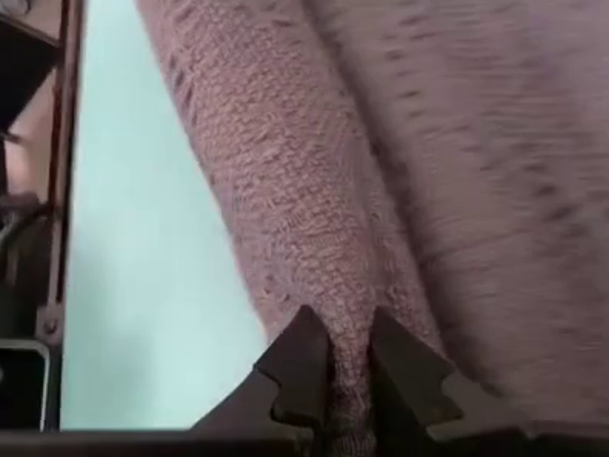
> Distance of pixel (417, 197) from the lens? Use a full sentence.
As far as I can tell, pixel (417, 197) is 11.7 cm from the camera.
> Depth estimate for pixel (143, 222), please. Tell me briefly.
The camera's distance to pixel (143, 222) comes out to 18.8 cm.
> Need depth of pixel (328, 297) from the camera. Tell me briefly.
The distance from the camera to pixel (328, 297) is 9.4 cm.
